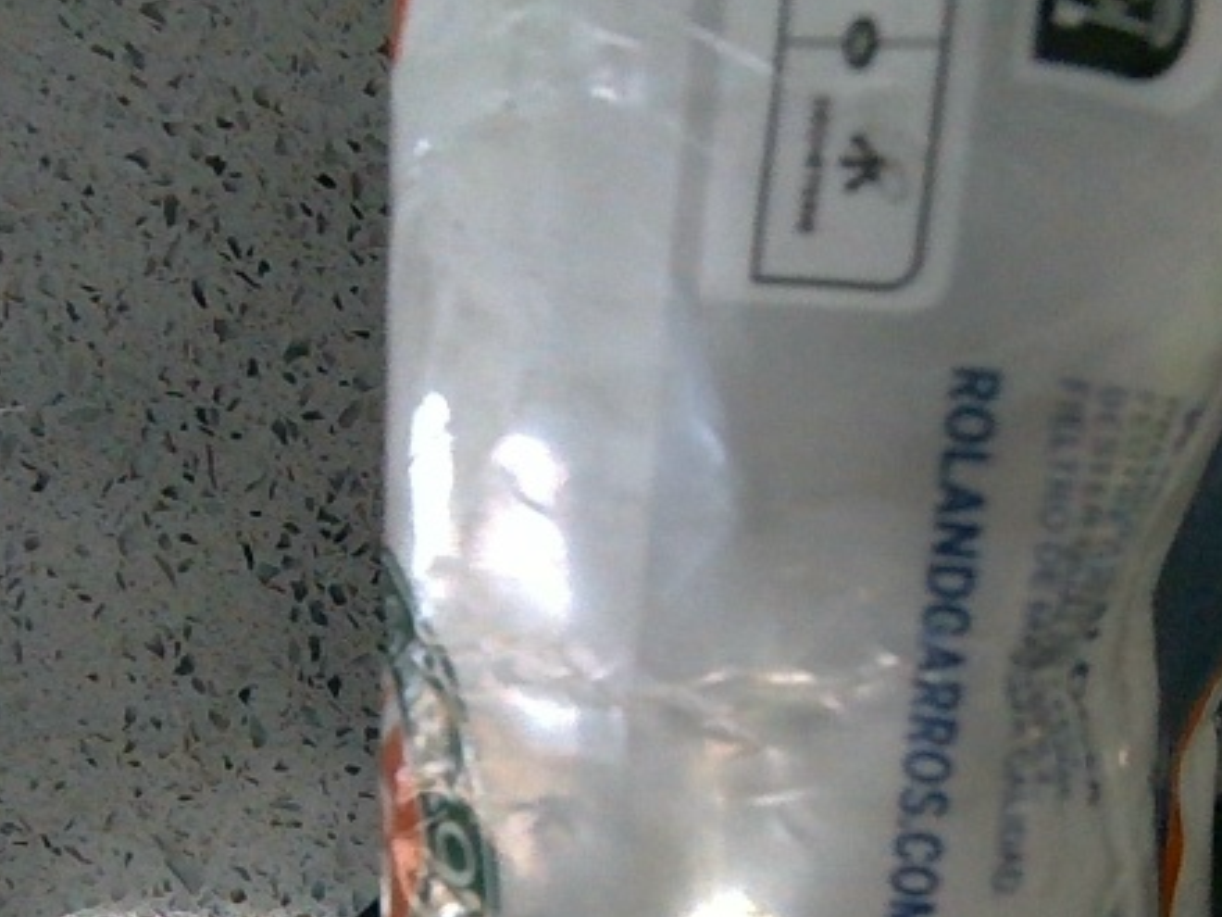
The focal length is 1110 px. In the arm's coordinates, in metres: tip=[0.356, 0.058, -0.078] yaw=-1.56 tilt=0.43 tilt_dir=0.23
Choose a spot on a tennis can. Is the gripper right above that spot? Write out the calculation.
Tennis can: at (776, 596)
Going straight down, the gripper lands at: (835, 828)
Error right in the picture ~ -0.003 m
Error up in the picture ~ 0.026 m
Picture right, in the arm's axes = (cos(yaw), sin(yaw)) = (cos(-1.56), sin(-1.56)) = (0.011, -1.000)
Picture up, in the arm's axes = (-sin(yaw), cos(yaw)) = (1.000, 0.011)
Move = error right * picture right + error up * picture up = -0.003 * (0.011, -1.000) + 0.026 * (1.000, 0.011) = (0.026, 0.003) m
New position = tip + move = (0.356, 0.058) + (0.026, 0.003) = (0.382, 0.061) m
Distance to move = sqrt(0.026**2 + 0.003**2) = 0.026 m
Lined up (within 0.02 m)? 0.026 >= 0.02, so no
